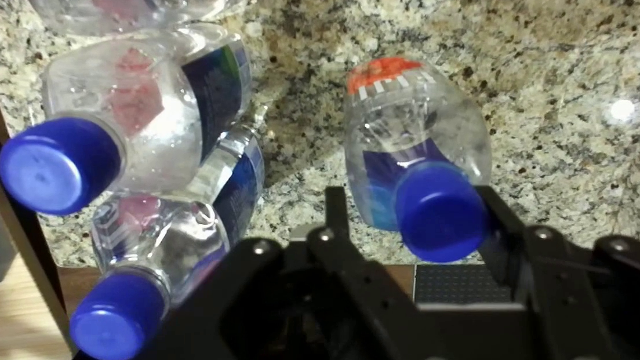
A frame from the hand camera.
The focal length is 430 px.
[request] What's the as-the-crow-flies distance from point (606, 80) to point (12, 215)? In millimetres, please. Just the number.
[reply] 579
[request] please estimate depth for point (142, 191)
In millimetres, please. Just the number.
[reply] 189
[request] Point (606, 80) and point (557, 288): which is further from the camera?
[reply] point (606, 80)
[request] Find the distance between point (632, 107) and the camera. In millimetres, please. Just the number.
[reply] 299
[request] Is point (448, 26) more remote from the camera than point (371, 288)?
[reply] Yep
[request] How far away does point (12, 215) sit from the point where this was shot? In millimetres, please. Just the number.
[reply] 479
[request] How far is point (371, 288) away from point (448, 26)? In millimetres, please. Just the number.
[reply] 240
